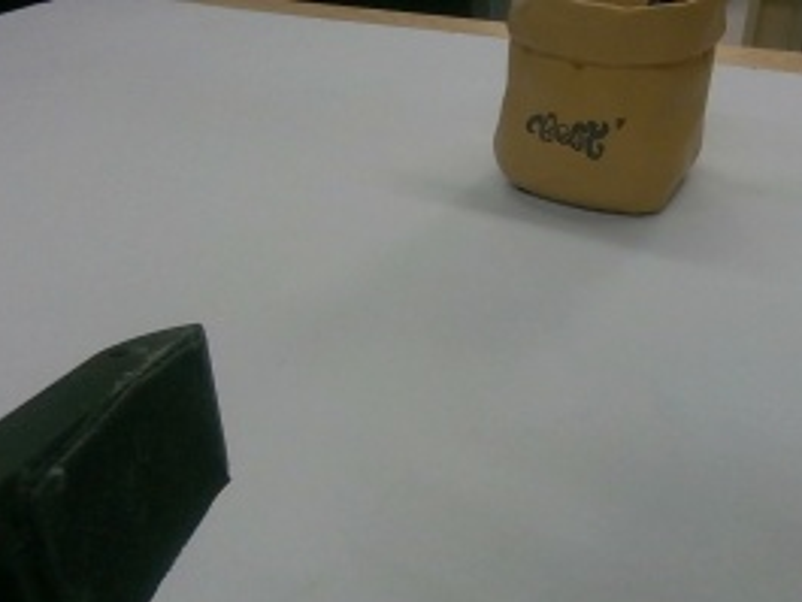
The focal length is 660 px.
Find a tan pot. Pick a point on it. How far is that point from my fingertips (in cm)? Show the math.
Where the fingertips would meet: at (553, 401), depth ≈ 11.2 cm
Tan pot: at (606, 104), depth ≈ 23.0 cm
Ahead = object depth - fingertip depth = 23.0 - 11.2 = 11.8 cm
Right of the fingertips ≈ 2.8 cm
Down from the fingertips ≈ -9.7 cm
Total distance = √(ahead² + right² + down²) = √(11.8² + 2.8² + (-9.7)²) = 15.5 cm
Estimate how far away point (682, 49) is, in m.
0.219
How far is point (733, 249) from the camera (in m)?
0.236
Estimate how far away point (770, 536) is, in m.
0.148
